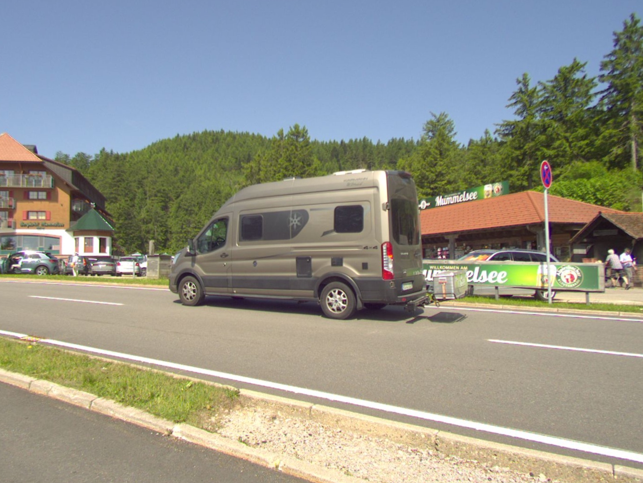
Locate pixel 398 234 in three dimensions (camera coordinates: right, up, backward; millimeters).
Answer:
(1286, 120, -8148)

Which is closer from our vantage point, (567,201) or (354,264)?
(354,264)

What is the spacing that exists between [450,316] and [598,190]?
3531 cm

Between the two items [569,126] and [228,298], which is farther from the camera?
[569,126]

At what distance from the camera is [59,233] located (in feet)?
211

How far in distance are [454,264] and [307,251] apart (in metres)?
2.67

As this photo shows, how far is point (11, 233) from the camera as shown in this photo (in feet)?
205

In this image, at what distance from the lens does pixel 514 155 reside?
212 feet

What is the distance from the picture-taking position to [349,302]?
28.0 feet

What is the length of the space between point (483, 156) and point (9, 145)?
73.4 metres

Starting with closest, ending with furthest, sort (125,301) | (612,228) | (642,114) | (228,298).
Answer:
(228,298) → (125,301) → (612,228) → (642,114)

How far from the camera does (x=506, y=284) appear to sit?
8.48m

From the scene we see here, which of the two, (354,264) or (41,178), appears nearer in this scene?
(354,264)

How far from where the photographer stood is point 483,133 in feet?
266

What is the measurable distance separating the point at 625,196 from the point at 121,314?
38.8 meters

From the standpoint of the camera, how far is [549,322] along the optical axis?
8522 mm

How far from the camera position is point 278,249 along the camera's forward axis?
9.24m

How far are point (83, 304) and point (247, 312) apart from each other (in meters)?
4.46

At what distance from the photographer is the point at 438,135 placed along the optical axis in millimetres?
70090

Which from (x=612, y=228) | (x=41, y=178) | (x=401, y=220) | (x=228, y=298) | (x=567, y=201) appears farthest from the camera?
(x=41, y=178)

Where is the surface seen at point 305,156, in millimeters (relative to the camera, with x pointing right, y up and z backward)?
(-2376, 11858, -67471)

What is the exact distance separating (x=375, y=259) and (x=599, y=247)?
24.4 meters

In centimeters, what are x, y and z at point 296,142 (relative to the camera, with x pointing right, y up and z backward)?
(-377, 1423, -6900)
